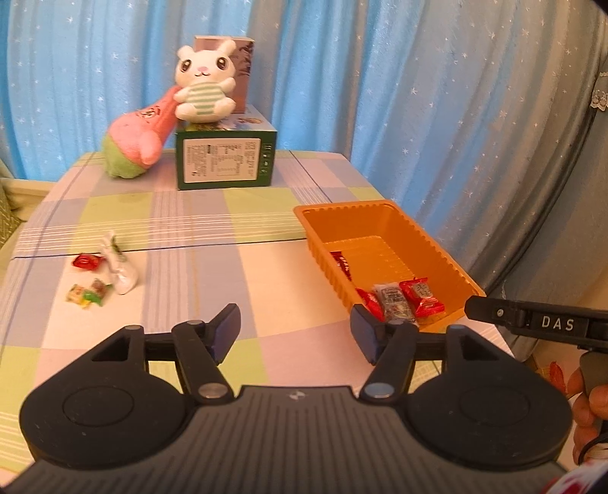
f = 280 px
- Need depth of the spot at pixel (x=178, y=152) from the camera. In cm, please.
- It's 49.9 centimeters away.
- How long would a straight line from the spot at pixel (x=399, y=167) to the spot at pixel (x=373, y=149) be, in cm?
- That's roughly 11.2 centimeters.
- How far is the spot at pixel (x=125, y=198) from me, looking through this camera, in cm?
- Approximately 49.2 centimeters.
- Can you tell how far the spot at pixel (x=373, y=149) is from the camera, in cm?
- That's 94.3 centimeters.
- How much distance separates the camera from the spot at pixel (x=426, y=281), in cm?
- Estimated at 41.1 centimeters.
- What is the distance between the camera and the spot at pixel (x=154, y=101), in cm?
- Roughly 77.8 centimeters.
